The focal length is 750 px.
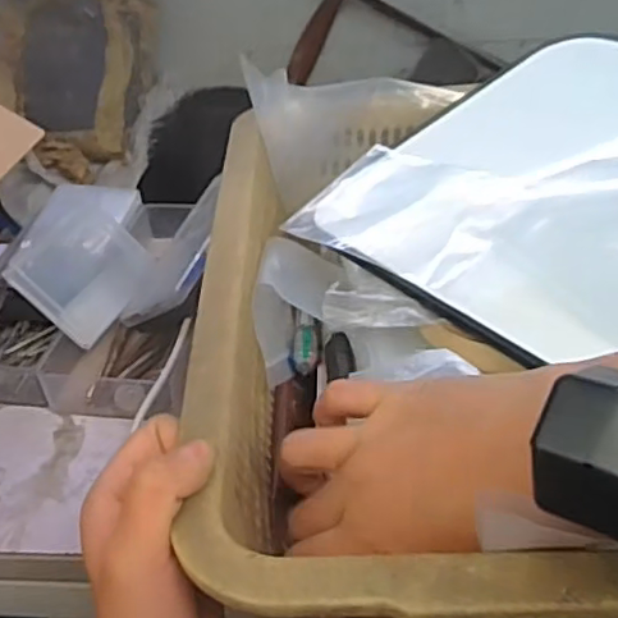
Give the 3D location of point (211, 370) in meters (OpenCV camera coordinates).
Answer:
(-0.036, 0.023, 0.275)

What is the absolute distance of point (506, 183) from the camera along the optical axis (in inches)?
14.84

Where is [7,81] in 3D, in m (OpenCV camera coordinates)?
(-0.644, -0.482, 1.616)

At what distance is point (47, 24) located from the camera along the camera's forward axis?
1602 mm

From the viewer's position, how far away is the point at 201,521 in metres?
0.221

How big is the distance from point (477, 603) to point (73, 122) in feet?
5.114

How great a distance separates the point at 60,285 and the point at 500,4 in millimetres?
1611

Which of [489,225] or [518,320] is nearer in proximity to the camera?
[518,320]

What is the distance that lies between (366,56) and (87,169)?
67.8 cm

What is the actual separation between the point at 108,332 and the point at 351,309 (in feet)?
0.546

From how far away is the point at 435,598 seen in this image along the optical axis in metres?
0.197

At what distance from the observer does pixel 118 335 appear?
44.9 centimetres

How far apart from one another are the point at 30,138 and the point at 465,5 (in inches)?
60.27

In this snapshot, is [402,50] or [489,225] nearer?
[489,225]

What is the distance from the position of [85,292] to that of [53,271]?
0.022m

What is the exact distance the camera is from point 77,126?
5.202 ft

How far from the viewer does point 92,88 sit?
159.6cm

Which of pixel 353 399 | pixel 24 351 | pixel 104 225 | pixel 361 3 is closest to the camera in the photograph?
pixel 353 399

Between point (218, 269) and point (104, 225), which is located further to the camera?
point (104, 225)

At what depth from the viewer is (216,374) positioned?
27.3 cm

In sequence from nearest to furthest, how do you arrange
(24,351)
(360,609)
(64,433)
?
(360,609)
(64,433)
(24,351)

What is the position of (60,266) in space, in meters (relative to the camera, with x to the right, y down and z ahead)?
(-0.149, -0.025, 0.445)

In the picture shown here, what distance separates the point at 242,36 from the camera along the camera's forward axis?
1.843 m
